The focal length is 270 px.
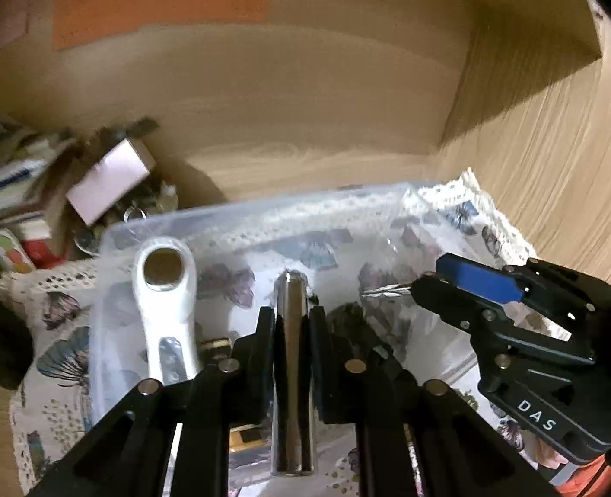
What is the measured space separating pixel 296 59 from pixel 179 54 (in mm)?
117

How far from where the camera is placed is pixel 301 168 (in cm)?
32.6

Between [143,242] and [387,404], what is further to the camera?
[143,242]

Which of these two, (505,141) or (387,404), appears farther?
(505,141)

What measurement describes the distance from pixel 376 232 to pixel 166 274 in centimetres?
22.3

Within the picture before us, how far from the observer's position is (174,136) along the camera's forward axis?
0.227 meters

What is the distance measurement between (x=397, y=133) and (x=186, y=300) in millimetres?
350

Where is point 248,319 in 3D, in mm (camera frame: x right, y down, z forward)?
(-43, 54, 194)

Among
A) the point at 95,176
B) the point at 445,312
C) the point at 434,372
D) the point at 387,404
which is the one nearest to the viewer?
the point at 387,404

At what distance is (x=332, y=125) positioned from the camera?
29.9cm

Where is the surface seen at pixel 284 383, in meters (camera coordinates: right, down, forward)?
(-0.008, 0.051, 0.091)

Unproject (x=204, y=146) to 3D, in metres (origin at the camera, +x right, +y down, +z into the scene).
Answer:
(-0.105, -0.107, 0.250)

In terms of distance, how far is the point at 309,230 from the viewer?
271 millimetres

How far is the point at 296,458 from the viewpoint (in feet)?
0.228

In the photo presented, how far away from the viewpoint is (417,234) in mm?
300

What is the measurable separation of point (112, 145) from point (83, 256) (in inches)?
3.68

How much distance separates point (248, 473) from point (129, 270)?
0.150 metres

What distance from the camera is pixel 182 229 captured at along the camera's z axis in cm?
16.7

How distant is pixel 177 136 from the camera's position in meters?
0.228

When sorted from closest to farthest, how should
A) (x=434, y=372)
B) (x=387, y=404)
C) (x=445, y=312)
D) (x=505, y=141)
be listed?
(x=387, y=404) < (x=445, y=312) < (x=434, y=372) < (x=505, y=141)

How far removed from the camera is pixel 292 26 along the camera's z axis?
19.2 centimetres

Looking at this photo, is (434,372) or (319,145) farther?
(319,145)

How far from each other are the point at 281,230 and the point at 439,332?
0.180m
